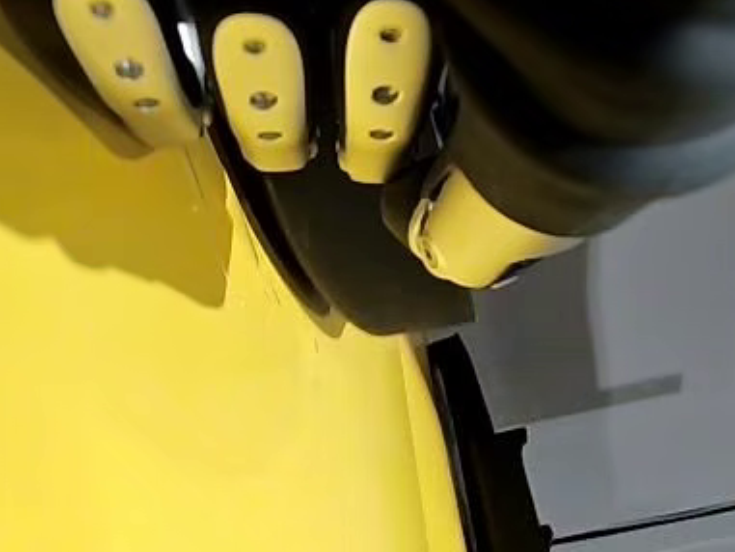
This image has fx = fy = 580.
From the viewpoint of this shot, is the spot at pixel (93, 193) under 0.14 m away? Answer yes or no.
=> Yes.
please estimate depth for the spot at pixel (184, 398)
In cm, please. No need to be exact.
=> 12 cm.
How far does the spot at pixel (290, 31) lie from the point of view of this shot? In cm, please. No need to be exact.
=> 8 cm.
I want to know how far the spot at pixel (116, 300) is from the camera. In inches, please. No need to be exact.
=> 4 in.
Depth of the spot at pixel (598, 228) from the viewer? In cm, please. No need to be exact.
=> 8 cm.
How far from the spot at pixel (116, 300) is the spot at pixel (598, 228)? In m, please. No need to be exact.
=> 0.08 m.
